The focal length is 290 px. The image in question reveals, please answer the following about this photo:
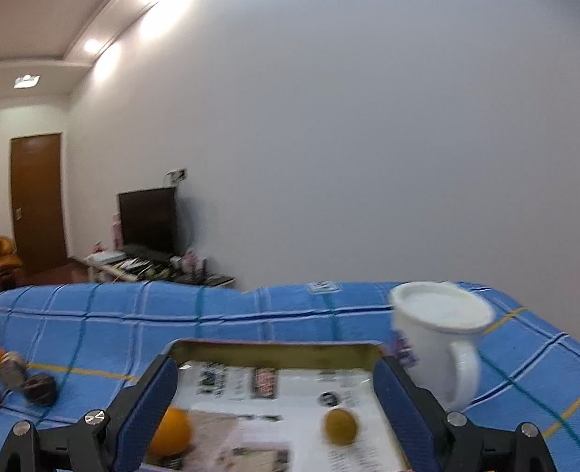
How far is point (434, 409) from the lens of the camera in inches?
2.76

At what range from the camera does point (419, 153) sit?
1.030 metres

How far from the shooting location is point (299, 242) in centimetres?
137.6

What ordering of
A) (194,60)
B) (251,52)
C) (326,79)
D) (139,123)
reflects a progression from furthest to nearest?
(139,123) > (194,60) > (251,52) > (326,79)

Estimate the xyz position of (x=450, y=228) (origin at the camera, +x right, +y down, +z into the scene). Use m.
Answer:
(0.626, -0.049, 0.999)

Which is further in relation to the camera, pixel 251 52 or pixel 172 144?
pixel 172 144

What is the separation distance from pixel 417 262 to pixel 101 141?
3095mm

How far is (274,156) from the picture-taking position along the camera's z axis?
54.84 inches

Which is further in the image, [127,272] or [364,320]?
[127,272]

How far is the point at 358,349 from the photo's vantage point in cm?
25.3

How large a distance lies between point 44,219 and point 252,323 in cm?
454.3

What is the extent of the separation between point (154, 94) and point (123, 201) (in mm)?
887

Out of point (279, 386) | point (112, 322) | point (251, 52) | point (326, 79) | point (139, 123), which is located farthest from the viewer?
point (139, 123)

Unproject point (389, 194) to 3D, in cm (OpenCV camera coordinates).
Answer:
(40.7, -17.9, 112.1)

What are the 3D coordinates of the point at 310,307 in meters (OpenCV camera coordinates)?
(0.023, 0.081, 0.322)

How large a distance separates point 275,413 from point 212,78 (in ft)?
5.968

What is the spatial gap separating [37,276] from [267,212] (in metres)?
3.806

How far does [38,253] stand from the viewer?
3007 millimetres

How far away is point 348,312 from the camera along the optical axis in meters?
0.320

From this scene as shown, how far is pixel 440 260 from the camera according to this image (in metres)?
1.033

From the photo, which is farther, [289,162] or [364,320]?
[289,162]

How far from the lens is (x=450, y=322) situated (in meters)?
0.190

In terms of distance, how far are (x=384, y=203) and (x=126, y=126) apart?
2.248 meters
